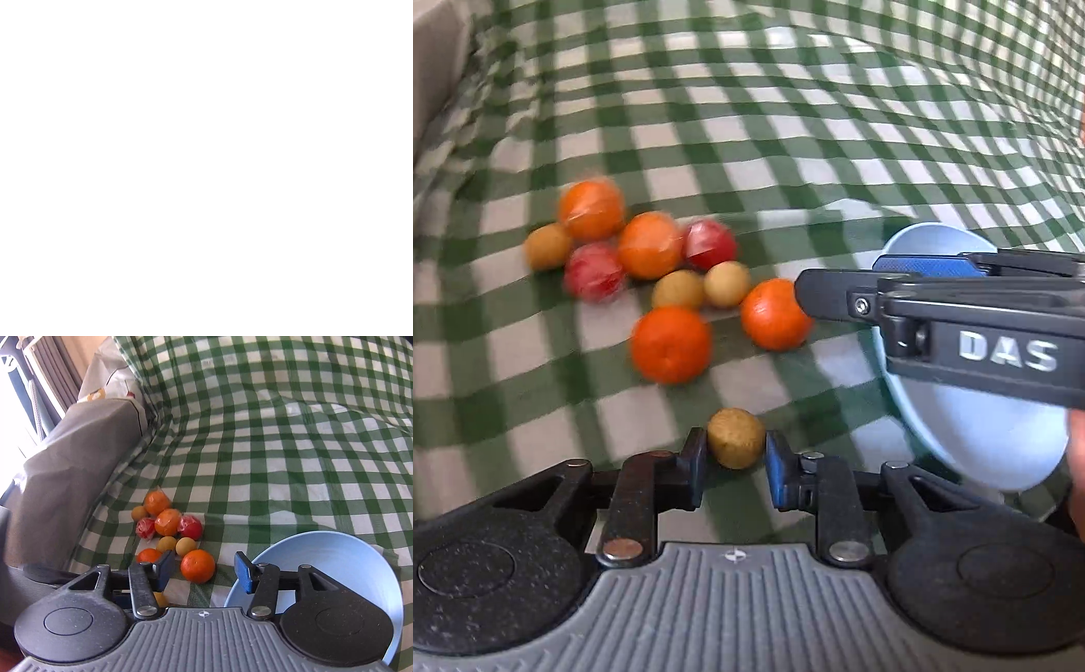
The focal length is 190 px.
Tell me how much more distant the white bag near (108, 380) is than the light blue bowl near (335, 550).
The gap is 0.291 meters.
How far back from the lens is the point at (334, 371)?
Maybe 0.312 meters.
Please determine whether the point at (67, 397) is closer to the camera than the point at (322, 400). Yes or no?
No
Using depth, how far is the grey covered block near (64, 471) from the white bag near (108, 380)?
I get 0.418 meters.
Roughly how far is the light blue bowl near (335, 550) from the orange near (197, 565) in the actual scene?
Looks like 0.160 meters.
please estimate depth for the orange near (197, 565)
About 0.205 meters from the camera.
